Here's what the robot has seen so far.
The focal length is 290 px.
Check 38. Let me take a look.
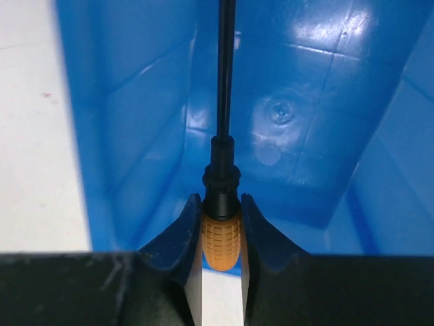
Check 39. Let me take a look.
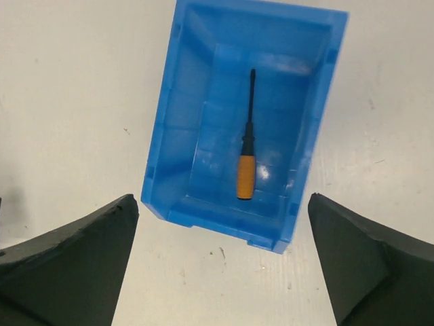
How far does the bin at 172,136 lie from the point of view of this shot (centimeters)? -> 30.5 cm
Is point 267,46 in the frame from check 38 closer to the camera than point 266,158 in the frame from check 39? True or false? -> True
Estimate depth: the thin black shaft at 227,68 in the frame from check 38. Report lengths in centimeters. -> 9.6 cm
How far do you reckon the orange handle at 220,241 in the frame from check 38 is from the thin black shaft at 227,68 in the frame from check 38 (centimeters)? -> 7.6 cm
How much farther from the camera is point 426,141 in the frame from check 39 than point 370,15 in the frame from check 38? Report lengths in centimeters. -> 16.8 cm
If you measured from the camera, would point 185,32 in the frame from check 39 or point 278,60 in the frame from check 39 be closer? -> Point 185,32 in the frame from check 39
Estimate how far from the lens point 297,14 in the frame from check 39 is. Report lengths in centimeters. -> 24.8 cm
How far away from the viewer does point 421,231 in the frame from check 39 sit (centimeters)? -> 33.3 cm
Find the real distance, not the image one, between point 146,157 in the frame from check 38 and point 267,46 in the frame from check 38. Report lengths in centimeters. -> 9.8 cm
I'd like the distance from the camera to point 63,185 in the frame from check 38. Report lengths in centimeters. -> 26.8 cm
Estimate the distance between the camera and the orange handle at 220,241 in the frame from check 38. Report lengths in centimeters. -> 13.2 cm
